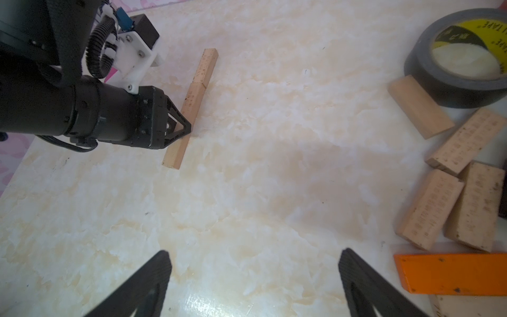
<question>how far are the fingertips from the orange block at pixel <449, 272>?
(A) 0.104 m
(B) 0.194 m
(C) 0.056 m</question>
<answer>(B)</answer>
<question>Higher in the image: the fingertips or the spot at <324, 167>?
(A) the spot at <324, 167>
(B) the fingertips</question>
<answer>(A)</answer>
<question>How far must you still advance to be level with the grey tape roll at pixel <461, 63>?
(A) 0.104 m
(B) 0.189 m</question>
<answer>(B)</answer>
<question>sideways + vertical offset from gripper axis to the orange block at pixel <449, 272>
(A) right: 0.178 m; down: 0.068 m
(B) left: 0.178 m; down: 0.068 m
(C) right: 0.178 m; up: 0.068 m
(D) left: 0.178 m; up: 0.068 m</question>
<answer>(A)</answer>
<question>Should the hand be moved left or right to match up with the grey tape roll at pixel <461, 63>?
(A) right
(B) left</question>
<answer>(A)</answer>
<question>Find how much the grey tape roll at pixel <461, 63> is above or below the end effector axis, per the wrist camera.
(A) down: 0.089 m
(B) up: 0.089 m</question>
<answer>(B)</answer>
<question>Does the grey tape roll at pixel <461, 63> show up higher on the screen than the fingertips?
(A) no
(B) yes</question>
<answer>(B)</answer>
